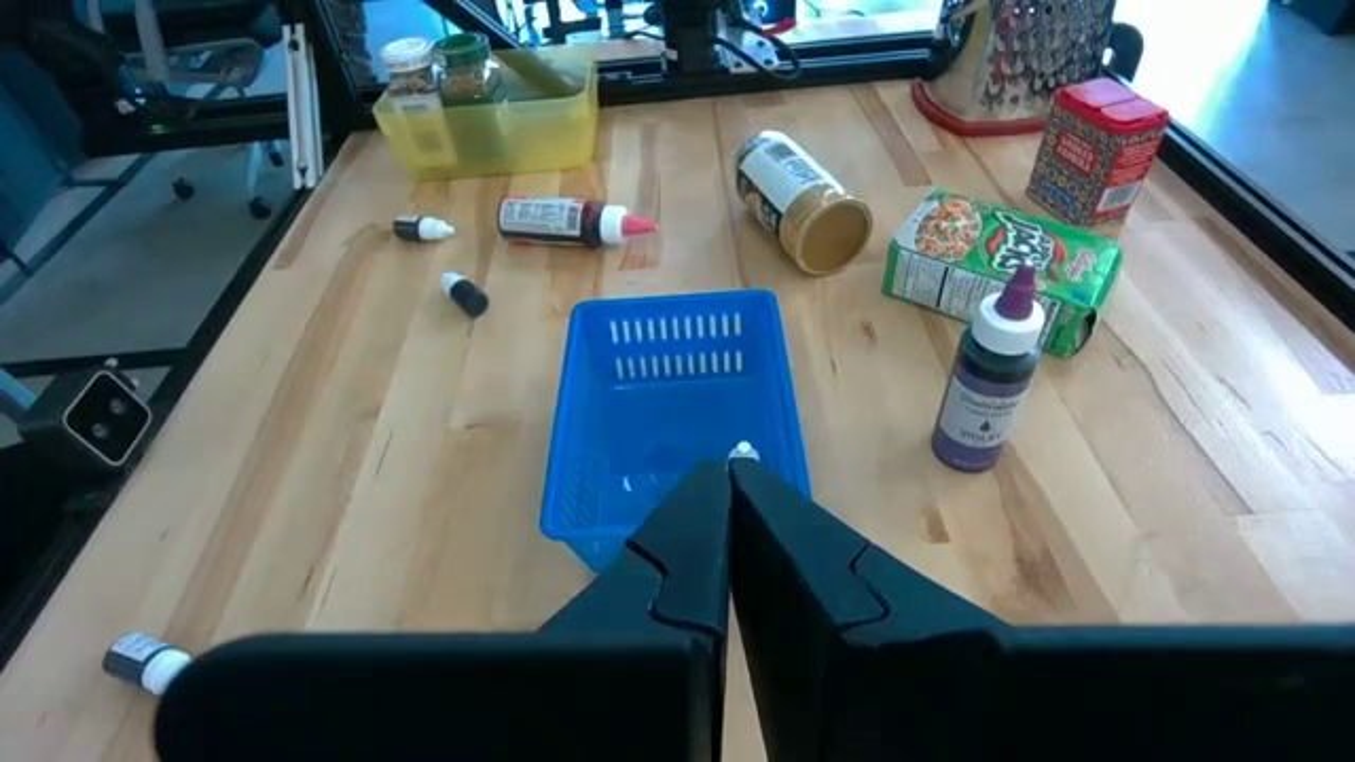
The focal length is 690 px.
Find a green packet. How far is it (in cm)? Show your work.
Location: (962, 244)
Edges: (899, 232), (1102, 304)
Span in pixels = sqrt((1102 - 899)^2 + (304 - 232)^2) = 215 px
Actual span: about 12.1 cm
Distance = focal length * actual span / span in pixels = 690 * 12.1 / 215 = 38.8 cm
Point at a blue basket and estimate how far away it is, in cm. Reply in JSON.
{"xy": [674, 382], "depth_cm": 41.4}
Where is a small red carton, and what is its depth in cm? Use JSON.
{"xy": [1108, 125], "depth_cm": 44.4}
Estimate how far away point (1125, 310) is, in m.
0.430
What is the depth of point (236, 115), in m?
0.728
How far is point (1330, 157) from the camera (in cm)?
208.1
